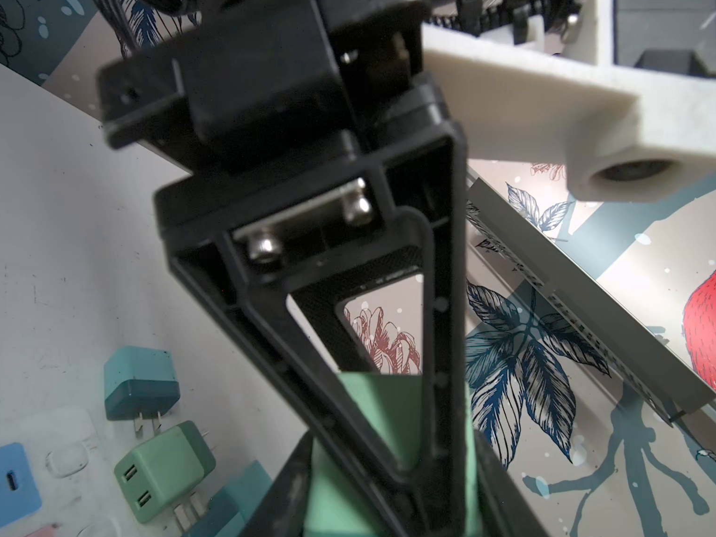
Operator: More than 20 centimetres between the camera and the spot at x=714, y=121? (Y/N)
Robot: N
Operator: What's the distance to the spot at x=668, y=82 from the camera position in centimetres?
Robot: 7.0
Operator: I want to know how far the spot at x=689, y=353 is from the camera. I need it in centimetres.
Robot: 44.4
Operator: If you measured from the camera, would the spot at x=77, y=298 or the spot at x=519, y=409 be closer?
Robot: spot at x=77, y=298
